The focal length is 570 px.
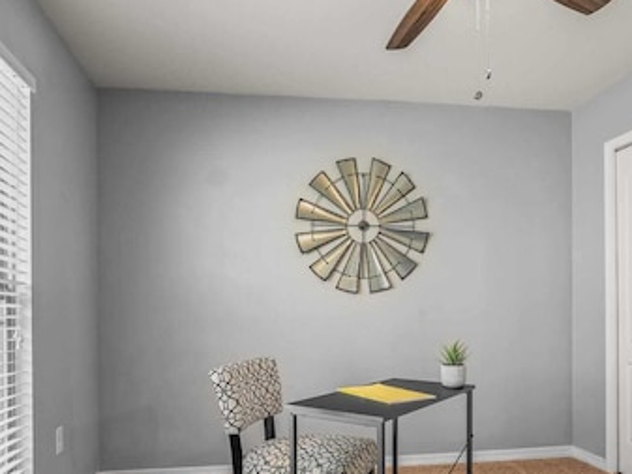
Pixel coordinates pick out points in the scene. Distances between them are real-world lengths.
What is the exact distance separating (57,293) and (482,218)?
274 centimetres

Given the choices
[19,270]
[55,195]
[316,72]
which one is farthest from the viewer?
[316,72]

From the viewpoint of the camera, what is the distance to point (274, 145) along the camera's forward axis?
3844 mm

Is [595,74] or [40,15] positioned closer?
[40,15]

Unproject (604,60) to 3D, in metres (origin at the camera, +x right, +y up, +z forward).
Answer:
(1.66, 0.99, 3.36)

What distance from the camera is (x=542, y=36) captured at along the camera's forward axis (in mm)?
3071

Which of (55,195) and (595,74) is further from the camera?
(595,74)

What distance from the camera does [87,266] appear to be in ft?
11.0

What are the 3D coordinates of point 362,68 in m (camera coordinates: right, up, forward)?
(0.28, 0.97, 3.45)

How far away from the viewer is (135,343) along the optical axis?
3.58m

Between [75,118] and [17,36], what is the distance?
799mm

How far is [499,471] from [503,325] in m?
0.99

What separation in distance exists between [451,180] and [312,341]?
4.85 ft

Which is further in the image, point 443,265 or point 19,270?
point 443,265

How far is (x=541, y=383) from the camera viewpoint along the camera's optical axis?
3.90 metres

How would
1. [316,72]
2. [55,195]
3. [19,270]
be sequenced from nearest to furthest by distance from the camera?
[19,270], [55,195], [316,72]

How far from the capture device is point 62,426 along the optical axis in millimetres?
2762

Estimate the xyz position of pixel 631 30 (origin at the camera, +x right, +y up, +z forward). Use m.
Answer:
(1.62, 1.04, 3.02)

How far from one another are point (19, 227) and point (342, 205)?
2009 mm

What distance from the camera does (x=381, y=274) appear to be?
3.82 meters

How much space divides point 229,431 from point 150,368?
1424 mm

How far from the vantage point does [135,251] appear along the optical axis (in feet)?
12.0

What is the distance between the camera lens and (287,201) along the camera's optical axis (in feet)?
12.5
